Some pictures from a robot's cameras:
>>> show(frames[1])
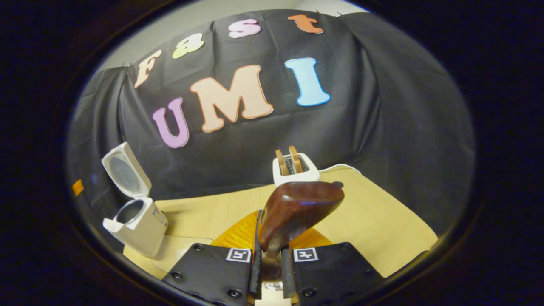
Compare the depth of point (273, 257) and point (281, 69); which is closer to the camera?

point (273, 257)

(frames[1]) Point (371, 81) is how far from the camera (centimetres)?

52.8 centimeters

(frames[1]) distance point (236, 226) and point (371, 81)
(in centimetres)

95.1 centimeters

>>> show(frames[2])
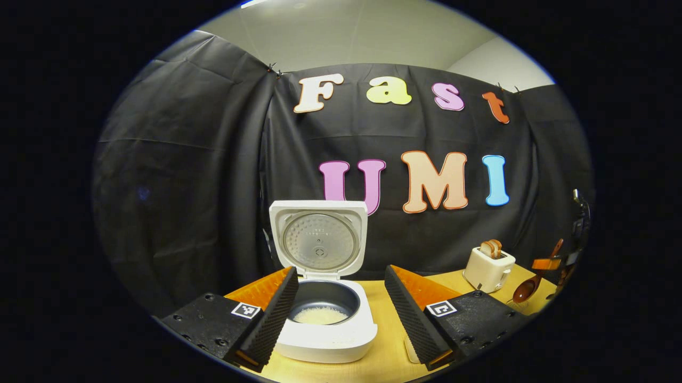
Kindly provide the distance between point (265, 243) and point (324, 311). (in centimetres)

54.8 centimeters

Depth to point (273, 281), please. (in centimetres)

11.4 centimeters

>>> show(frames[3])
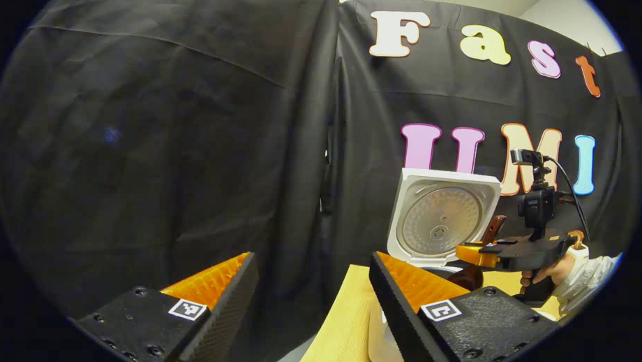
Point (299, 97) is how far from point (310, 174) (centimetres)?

29.5 centimeters

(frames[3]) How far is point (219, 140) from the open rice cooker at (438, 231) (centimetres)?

51.1 centimeters

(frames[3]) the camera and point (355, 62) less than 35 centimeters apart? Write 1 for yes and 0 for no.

0

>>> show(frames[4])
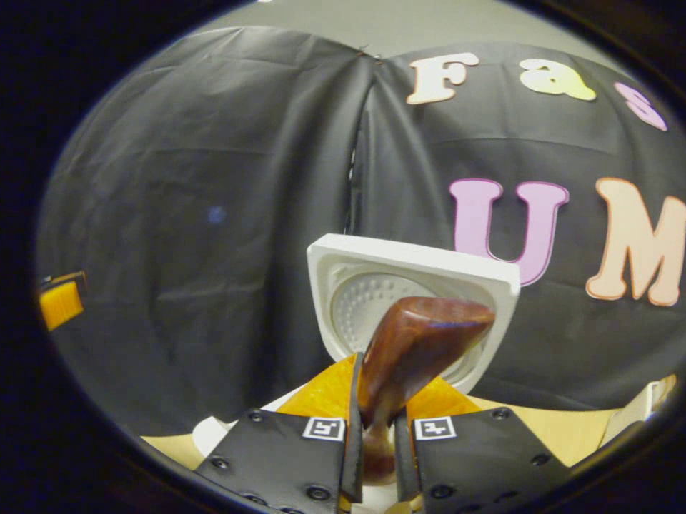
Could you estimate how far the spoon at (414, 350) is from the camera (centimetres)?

5.5 centimeters

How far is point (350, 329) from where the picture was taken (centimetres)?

26.5 centimeters

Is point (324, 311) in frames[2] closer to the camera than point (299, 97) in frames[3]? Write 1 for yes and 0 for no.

1

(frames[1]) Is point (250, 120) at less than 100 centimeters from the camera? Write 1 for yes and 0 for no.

1

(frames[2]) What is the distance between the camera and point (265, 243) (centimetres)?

78.8 centimeters

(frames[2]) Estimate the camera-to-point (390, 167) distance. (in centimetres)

73.8 centimeters

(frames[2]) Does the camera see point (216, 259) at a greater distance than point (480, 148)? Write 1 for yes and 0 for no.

0

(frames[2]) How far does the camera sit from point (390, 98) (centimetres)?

73.1 centimeters

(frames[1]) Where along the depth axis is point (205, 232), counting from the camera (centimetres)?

37.8 centimeters

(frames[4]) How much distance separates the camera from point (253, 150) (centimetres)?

47.2 centimeters

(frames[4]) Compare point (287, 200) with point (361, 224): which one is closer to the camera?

point (287, 200)

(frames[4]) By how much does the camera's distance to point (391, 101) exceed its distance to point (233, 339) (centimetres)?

13.2 centimeters

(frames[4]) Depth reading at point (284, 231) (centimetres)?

58.8 centimeters

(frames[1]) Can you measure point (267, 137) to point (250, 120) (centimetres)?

13.3 centimeters

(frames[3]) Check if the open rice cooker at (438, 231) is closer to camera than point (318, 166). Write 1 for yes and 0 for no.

1

